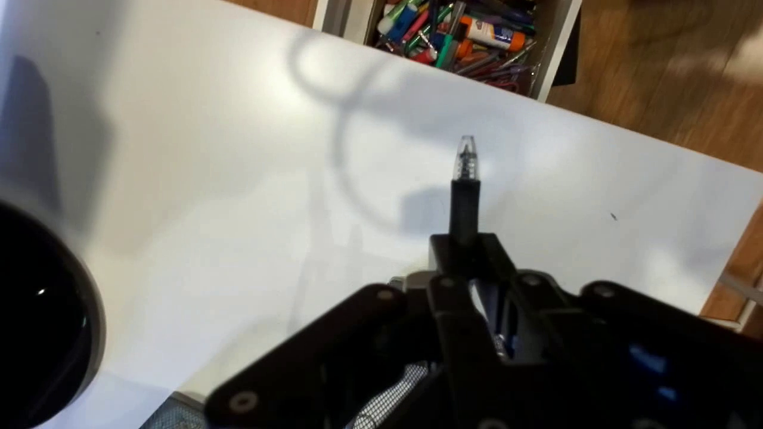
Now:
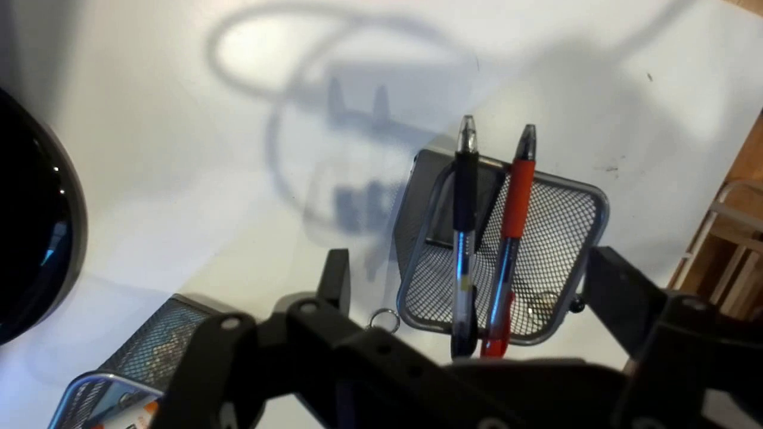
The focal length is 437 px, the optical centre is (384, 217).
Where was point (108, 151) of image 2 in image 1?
[126, 273]
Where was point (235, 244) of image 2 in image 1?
[228, 352]
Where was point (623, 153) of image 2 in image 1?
hidden
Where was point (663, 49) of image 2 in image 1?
[626, 193]
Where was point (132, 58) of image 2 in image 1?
[147, 201]
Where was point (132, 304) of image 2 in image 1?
[140, 398]
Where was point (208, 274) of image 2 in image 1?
[204, 376]
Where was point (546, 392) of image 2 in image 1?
on the gripper
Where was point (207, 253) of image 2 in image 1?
[204, 358]
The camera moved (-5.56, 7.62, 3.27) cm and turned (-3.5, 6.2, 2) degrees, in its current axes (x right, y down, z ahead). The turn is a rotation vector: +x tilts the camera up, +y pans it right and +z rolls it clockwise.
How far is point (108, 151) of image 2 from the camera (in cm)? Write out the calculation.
In image 1: (126, 273)
Lens distortion: small
With the camera's turn undone = (126, 273) rotated by (3.5, -6.2, -2) degrees = (62, 260)
Disparity in y = 260 - 151 = 109 px
Pixels from centre = 260 - 217 = 43 px
Depth = (focal length * move down - pixels from centre * move ahead) / disparity = (437 * 7.62 - 43 * 3.27) / 109 = (3329.94 - 140.61) / 109 = 3189.33 / 109 = 29.3 cm
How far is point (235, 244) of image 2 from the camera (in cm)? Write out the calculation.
In image 1: (228, 352)
Lens distortion: small
With the camera's turn undone = (228, 352) rotated by (3.5, -6.2, -2) degrees = (180, 335)
Disparity in y = 335 - 244 = 91 px
Pixels from centre = 335 - 217 = 118 px
Depth = (focal length * move down - pixels from centre * move ahead) / disparity = (437 * 7.62 - 118 * 3.27) / 91 = (3329.94 - 385.86) / 91 = 2944.08 / 91 = 32.4 cm
